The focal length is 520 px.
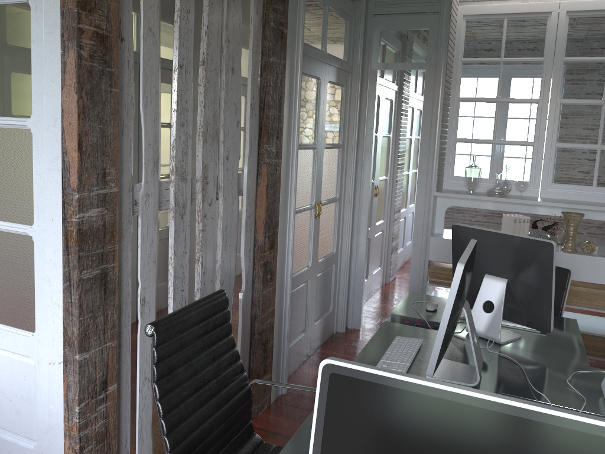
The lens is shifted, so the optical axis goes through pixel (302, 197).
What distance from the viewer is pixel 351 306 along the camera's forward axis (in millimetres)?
4372

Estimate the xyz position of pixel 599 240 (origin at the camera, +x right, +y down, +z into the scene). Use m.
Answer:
(3.96, 0.57, 6.96)

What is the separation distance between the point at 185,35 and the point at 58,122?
1.95ft

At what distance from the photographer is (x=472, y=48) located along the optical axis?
13.7 feet

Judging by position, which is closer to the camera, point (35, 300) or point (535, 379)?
point (535, 379)

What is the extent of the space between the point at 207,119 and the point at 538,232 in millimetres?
2769

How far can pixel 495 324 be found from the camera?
7.57 feet

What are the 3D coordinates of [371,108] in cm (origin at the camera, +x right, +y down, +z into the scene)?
(55, -71, 416)

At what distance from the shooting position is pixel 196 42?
4.54 metres

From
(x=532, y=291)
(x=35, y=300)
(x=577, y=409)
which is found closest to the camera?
(x=577, y=409)

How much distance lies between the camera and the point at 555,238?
375cm

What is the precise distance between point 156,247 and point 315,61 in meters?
1.81

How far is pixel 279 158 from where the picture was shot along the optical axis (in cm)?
292

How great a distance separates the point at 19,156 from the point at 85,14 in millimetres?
815

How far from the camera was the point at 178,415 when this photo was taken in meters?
1.61

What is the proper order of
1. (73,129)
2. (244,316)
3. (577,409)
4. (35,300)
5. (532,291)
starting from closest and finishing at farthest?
(73,129) < (577,409) < (35,300) < (532,291) < (244,316)

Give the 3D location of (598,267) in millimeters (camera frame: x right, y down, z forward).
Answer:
(2063, 486, 3643)

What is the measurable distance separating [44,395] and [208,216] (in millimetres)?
994

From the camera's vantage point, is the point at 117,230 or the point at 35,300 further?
the point at 35,300

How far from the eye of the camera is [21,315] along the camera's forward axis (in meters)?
2.19

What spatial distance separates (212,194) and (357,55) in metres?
2.12

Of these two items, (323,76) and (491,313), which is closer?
(491,313)

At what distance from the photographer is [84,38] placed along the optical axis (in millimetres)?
1581
